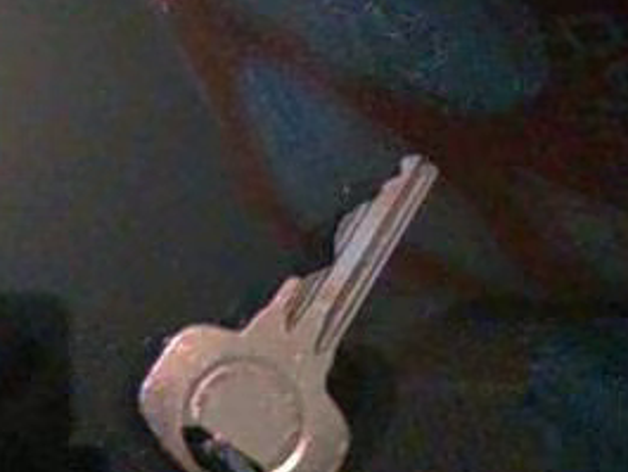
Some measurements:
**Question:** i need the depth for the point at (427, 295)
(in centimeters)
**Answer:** 13.3 centimeters

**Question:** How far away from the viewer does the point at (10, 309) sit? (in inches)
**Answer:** 4.4 inches

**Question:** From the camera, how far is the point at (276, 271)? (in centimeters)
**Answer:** 12.6 centimeters

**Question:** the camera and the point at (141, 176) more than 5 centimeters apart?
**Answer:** Yes

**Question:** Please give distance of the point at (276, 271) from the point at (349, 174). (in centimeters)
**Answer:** 1.7 centimeters

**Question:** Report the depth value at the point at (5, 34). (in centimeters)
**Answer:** 11.9 centimeters

